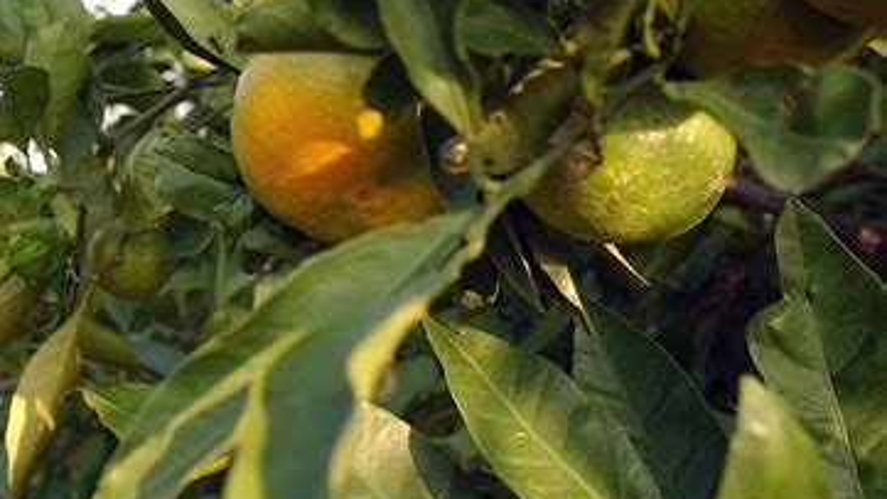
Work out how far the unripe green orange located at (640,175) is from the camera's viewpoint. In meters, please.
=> Approximately 0.519 m.
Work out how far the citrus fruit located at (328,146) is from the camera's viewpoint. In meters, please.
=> Approximately 0.542 m.
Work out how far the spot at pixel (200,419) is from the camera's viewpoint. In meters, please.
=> Approximately 0.436 m.
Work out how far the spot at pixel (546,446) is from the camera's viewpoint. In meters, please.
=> Approximately 0.582 m.
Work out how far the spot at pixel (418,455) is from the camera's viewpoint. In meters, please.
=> Approximately 0.600 m.
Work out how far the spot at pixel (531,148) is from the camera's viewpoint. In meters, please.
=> Approximately 0.495 m.
